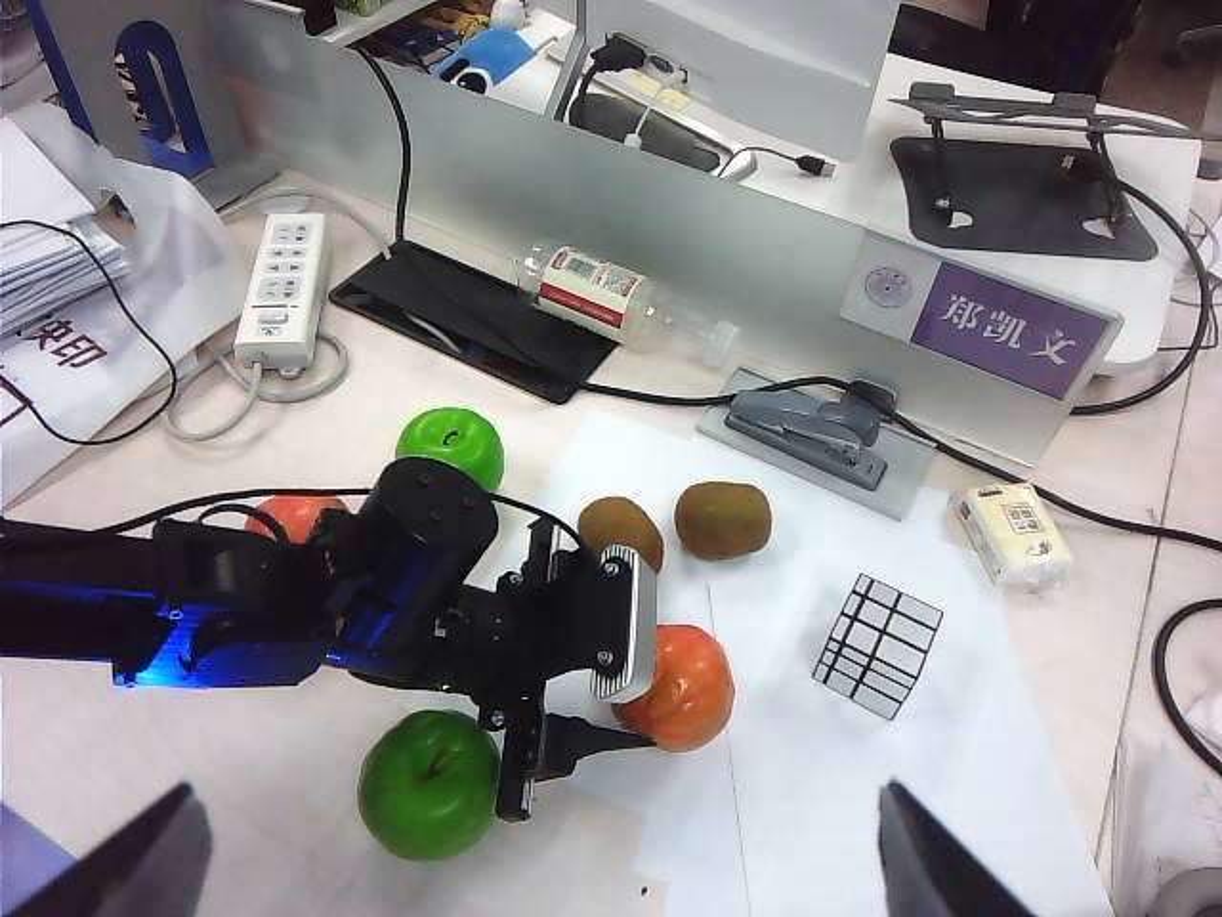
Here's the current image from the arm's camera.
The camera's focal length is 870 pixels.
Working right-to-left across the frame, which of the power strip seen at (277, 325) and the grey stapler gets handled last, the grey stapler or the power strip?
the power strip

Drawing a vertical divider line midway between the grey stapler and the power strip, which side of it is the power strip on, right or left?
left

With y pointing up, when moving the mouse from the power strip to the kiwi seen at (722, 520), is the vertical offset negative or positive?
negative

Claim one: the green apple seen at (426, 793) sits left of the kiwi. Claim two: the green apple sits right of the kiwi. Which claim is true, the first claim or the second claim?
the first claim

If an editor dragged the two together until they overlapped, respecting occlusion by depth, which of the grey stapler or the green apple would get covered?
the grey stapler

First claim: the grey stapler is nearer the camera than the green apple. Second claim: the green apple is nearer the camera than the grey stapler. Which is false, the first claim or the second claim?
the first claim

